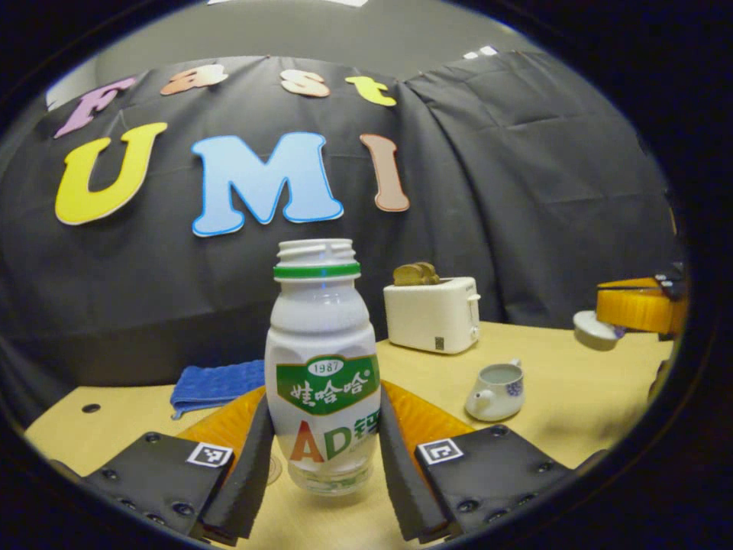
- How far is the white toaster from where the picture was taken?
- 512 millimeters.
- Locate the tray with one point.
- Not in this picture.
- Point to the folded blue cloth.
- [216, 384]
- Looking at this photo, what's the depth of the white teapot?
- 216 millimeters.
